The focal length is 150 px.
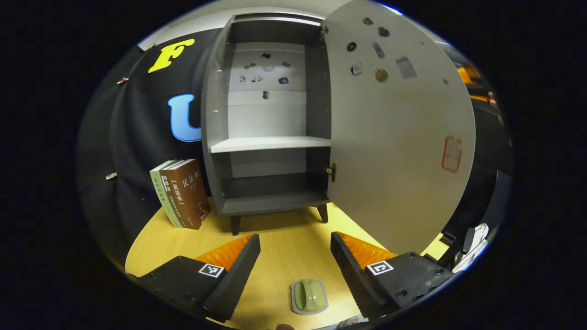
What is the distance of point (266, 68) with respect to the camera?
549mm

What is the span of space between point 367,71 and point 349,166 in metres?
0.26

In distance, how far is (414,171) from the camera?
0.17 metres

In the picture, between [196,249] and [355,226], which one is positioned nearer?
[196,249]

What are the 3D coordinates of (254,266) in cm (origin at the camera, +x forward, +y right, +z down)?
(30.6, -10.4, 31.4)

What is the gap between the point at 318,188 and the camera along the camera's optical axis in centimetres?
52.3

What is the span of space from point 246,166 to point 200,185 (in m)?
0.23

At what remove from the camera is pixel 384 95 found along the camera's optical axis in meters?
0.20

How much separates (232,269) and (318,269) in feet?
1.11

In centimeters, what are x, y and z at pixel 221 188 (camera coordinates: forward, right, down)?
(41.7, -22.2, 7.7)

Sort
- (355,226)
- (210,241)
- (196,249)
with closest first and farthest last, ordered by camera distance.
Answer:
(196,249) < (210,241) < (355,226)

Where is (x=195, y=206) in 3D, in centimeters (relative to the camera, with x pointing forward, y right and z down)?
(46.6, -38.0, 17.7)

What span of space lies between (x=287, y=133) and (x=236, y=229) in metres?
0.51

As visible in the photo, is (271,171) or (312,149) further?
(271,171)

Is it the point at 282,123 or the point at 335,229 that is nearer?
the point at 335,229

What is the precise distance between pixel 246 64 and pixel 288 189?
27.01 inches

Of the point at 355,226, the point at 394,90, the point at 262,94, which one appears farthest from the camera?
the point at 262,94

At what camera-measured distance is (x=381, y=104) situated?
20.9 centimetres

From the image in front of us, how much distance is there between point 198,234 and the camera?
16.12 inches

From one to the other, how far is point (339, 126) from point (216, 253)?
0.39 meters

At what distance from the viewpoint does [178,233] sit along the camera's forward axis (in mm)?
381

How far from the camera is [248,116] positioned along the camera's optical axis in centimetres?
59.4

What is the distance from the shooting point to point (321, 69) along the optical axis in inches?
16.72
